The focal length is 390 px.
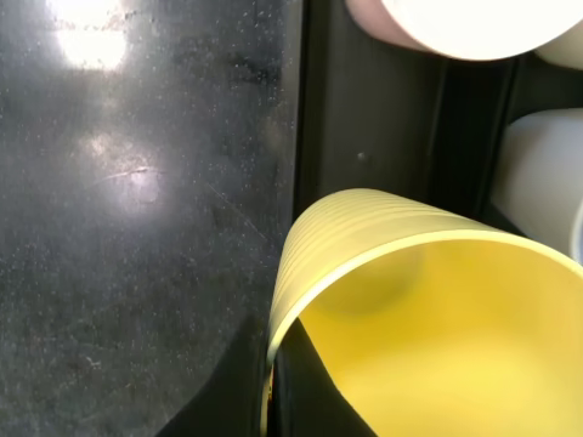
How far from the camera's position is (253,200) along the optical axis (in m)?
0.215

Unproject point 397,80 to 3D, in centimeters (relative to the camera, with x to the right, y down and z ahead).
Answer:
(5.2, -6.9, 20.2)

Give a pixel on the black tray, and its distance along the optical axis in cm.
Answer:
[379, 134], 21.0 cm

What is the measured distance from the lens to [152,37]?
183mm

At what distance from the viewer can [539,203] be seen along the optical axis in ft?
0.529

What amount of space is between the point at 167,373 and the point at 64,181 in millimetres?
136

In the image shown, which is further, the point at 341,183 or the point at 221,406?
the point at 341,183

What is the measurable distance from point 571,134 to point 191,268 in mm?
186

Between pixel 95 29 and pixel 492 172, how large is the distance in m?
0.202

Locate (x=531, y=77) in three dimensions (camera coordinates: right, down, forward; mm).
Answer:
(108, -64, 190)

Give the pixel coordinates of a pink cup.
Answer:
(477, 18)

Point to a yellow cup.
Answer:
(440, 317)

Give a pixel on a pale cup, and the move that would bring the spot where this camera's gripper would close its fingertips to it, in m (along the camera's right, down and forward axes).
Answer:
[581, 170], offset (0.110, -0.053, 0.051)

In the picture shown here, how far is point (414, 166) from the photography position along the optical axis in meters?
0.218

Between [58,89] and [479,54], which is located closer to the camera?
[479,54]

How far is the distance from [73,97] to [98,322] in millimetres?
133

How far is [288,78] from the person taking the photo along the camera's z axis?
196mm

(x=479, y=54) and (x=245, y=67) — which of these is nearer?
(x=479, y=54)

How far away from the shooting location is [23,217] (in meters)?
0.204

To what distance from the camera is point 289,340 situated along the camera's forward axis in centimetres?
8.2

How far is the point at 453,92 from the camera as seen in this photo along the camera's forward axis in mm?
204
